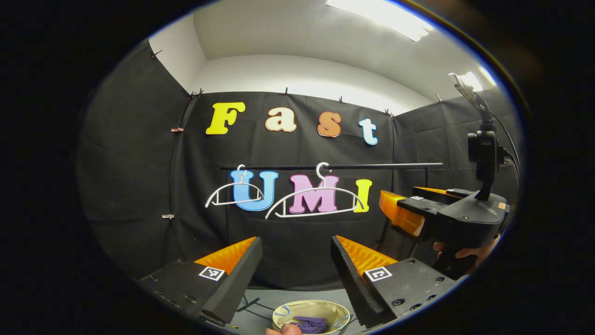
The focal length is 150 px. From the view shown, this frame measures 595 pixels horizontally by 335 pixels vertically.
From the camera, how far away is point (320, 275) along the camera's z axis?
2.987ft

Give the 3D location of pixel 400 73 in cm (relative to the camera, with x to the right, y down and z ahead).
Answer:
(146.2, -153.7, 130.3)

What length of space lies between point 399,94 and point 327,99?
1321 millimetres

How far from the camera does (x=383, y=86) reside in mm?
1477

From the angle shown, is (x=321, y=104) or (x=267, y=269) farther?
(x=321, y=104)

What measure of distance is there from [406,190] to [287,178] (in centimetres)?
98.8

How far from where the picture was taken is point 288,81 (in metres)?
1.409

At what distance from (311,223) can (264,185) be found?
0.437m

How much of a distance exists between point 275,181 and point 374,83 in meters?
1.882

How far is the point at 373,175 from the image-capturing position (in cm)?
112.3

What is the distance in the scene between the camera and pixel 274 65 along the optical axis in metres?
1.412

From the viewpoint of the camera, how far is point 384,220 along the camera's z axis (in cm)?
109.9

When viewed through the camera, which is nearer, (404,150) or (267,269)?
(267,269)

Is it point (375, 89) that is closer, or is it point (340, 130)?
point (340, 130)

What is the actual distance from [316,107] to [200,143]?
941 mm

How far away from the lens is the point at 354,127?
1.144m

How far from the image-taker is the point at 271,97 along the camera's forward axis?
103.1 centimetres

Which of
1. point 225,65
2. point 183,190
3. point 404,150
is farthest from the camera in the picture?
point 225,65

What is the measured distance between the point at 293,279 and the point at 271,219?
629 millimetres

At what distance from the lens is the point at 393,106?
140.8cm

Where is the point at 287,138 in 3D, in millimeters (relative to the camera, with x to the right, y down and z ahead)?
(-76, -243, 1025)

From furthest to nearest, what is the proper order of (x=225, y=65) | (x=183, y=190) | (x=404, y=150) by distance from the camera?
(x=225, y=65) > (x=404, y=150) > (x=183, y=190)

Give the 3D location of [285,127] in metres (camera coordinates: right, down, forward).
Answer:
(-0.091, -0.337, 1.024)
